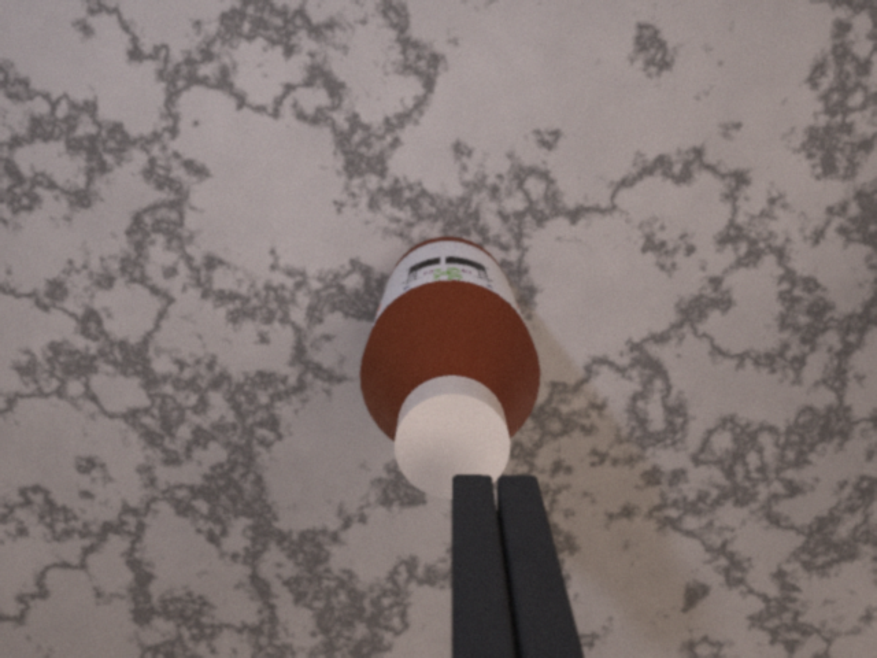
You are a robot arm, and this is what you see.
<question>How should I move — left/right, up/down — so the gripper aims at the bottle at [450, 358] in mm? Use signs: + is left and down.</question>
<answer>(9, -16)</answer>
<question>Operator check: pixel [10, 514] left or right of TCP?</question>
<answer>left</answer>
<question>how far do my fingers have to go to hit pixel [652, 67], each way
Use mm. Count left and down and forward as positive.</question>
<answer>(-82, -108, 197)</answer>
<question>Check whether pixel [250, 562] lies right of the TCP. Reply YES or NO.</question>
<answer>NO.</answer>
